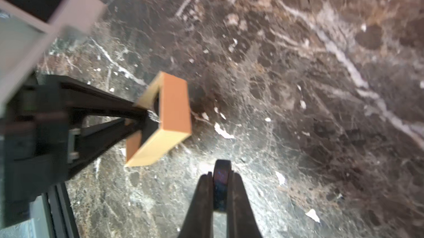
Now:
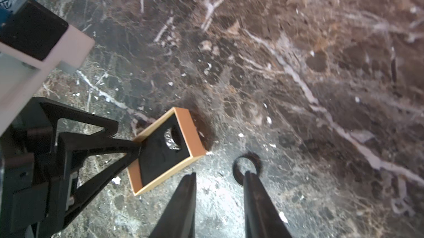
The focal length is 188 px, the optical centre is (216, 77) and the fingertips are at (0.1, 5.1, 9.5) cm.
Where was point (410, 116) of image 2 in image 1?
out of view
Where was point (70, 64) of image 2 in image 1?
[78, 29]
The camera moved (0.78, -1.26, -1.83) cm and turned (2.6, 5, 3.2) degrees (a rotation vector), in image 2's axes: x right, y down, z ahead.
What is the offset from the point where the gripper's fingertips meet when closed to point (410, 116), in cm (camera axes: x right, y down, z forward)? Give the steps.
In image 1: out of view, so can't triangulate
Depth by eye: about 12.6 cm
Right of the camera: about 13.1 cm
Down from the camera: about 2.4 cm
From the fingertips = (right, down, depth) - fingertips = (13.1, 2.4, 12.6) - (0.1, 5.1, 9.5) = (13.0, -2.7, 3.1) cm
Would the fingertips close on that exact spot? no
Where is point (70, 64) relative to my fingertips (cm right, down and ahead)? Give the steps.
In image 1: (78, 29)
Lens distortion: small, but non-square pixels can throw off triangulation
Depth by eye: about 13.8 cm
Right of the camera = (x - centre x) * depth / focal length = (70 - 216) * 13.8 / 188 = -10.7 cm
Down from the camera = (y - centre y) * depth / focal length = (64 - 77) * 13.8 / 188 = -1.0 cm
From the fingertips = (right, down, depth) - fingertips = (-10.7, -1.0, 13.8) - (0.1, 5.1, 9.5) = (-10.8, -6.1, 4.3) cm
Would the fingertips close on that exact spot? no
